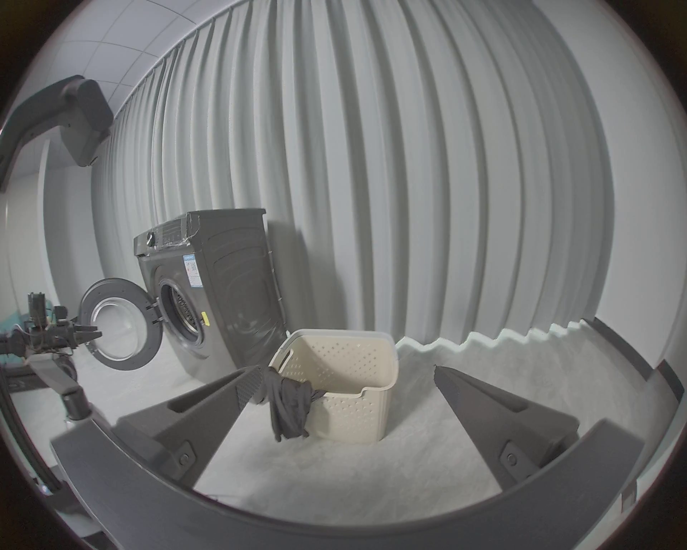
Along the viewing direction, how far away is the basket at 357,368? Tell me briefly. Around 27.8 inches.
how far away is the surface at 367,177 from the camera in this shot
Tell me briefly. Its depth is about 32.9 inches.
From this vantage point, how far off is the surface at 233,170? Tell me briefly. 35.9 inches from the camera.
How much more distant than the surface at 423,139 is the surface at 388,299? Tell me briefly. Around 10.8 inches deeper.
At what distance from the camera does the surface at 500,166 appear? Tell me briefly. Roughly 25.6 inches from the viewpoint.
